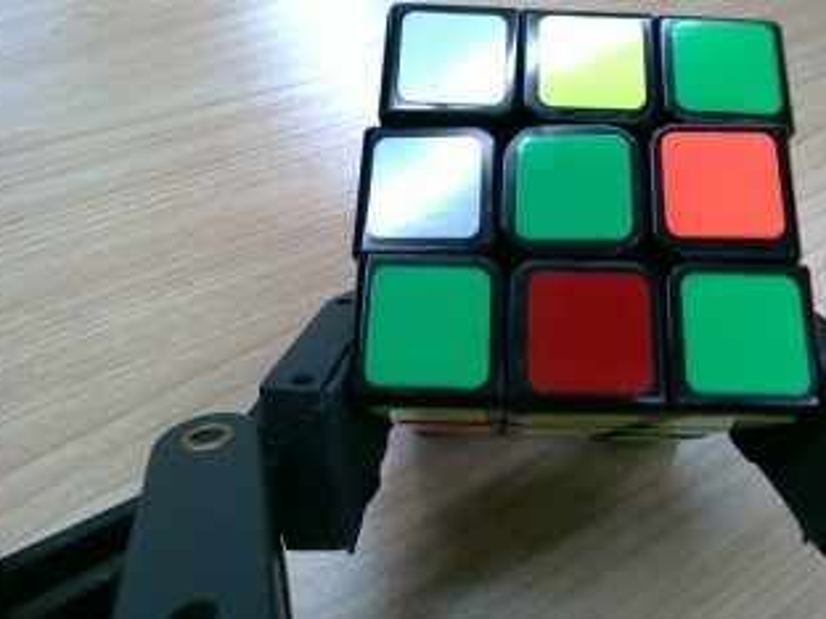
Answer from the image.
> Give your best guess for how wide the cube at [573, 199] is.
1.6 cm
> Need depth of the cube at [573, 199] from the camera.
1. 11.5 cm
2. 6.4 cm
2
